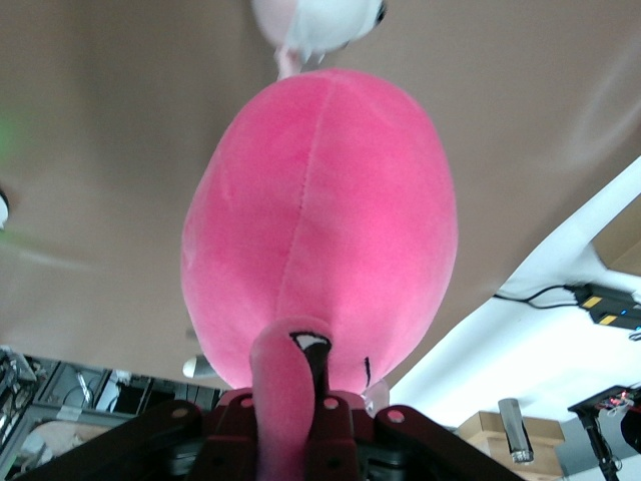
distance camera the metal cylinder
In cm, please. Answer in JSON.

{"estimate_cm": 111.5}

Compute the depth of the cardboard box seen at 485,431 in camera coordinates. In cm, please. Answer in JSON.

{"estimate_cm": 123.5}

